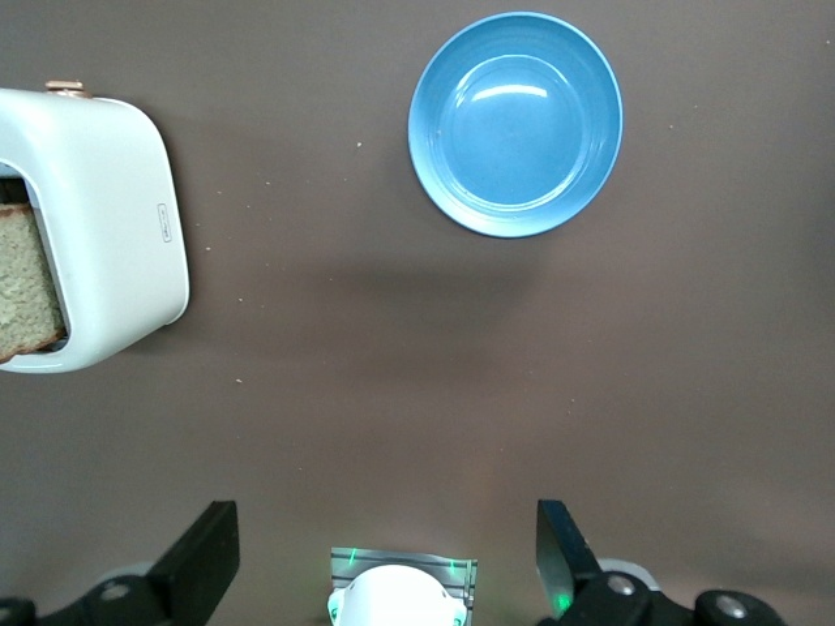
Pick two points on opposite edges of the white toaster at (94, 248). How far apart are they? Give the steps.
Physical size ~ 23.3 cm
Edges: (94, 98), (94, 363)
Size in pixels = 363 - 98 = 265 px
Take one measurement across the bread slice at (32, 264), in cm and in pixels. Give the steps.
Physical size ~ 10.7 cm
Edges: (32, 214), (32, 351)
Size in pixels = 351 - 214 = 137 px
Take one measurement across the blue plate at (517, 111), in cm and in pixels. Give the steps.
Physical size ~ 19.7 cm
Edges: (409, 125), (621, 125)
Size in pixels = 621 - 409 = 212 px
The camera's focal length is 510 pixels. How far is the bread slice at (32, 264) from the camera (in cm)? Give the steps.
Depth = focal length * physical size / size in pixels = 510 * 10.7 / 137 = 39.8 cm
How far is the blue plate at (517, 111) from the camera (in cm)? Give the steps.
Depth = focal length * physical size / size in pixels = 510 * 19.7 / 212 = 47.4 cm
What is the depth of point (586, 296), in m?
0.54
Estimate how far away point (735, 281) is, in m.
0.53
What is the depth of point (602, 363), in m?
0.57
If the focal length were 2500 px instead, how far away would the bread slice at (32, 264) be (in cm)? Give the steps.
Depth = focal length * physical size / size in pixels = 2500 * 10.7 / 137 = 195.3 cm
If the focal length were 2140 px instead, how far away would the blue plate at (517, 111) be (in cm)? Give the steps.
Depth = focal length * physical size / size in pixels = 2140 * 19.7 / 212 = 198.9 cm
